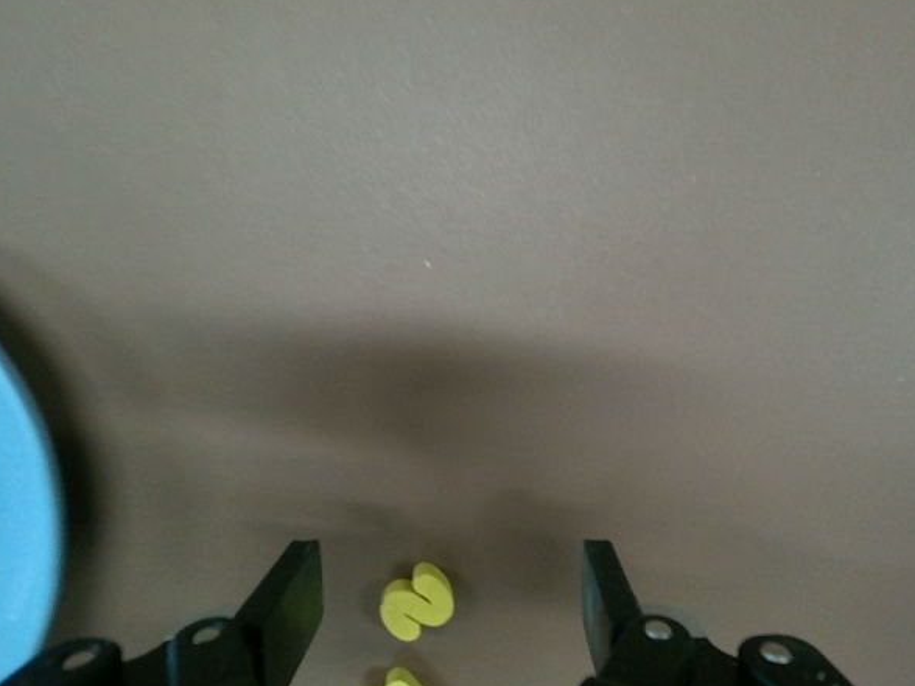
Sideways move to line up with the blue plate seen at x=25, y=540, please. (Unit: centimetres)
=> 13.1 cm to the left
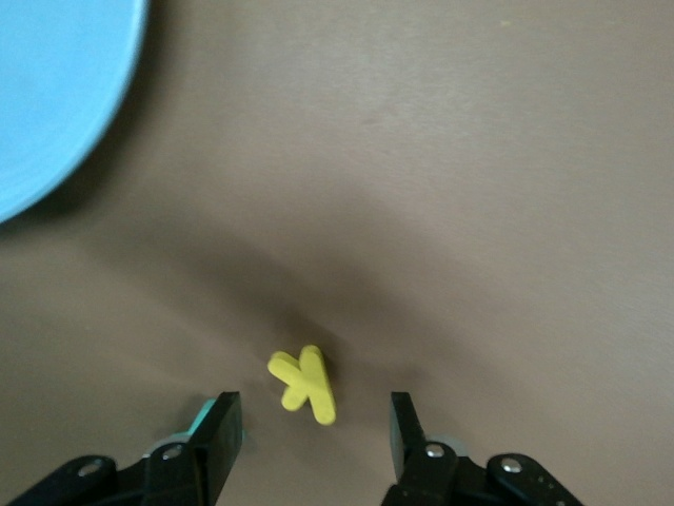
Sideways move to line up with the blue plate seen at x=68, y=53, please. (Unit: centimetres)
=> 8.6 cm to the left
